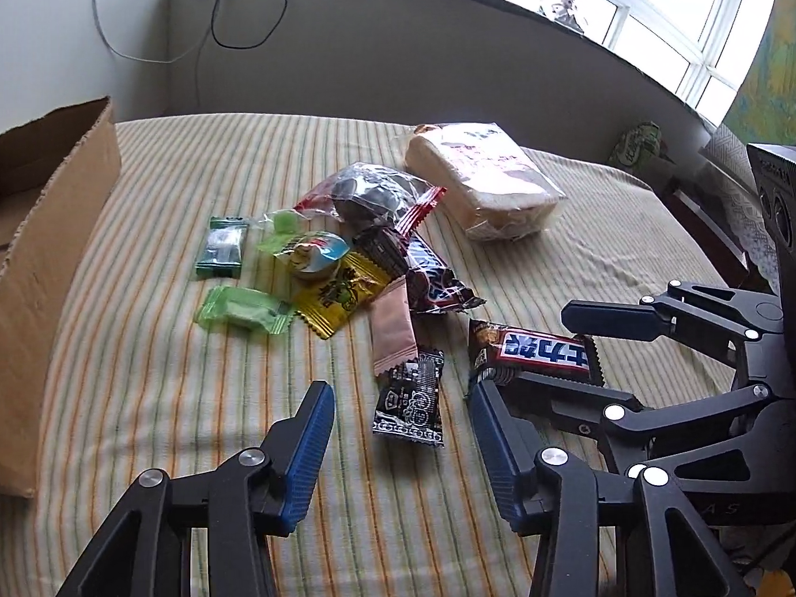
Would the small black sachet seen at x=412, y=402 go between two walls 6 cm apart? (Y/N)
Y

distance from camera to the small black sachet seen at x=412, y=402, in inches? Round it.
about 5 in

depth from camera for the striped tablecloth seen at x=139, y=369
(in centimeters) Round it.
about 12 cm

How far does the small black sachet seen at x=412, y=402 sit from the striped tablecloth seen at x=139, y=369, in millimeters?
about 117 mm

